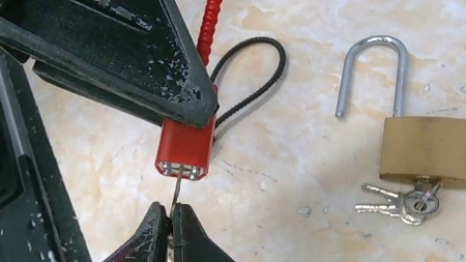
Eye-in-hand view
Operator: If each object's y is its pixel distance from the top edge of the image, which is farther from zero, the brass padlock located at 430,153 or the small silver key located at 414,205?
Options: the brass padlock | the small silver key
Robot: the small silver key
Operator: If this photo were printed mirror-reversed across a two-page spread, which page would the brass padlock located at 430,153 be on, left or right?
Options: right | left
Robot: left
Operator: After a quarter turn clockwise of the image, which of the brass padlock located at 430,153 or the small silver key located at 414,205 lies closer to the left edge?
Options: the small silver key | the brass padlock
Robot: the small silver key
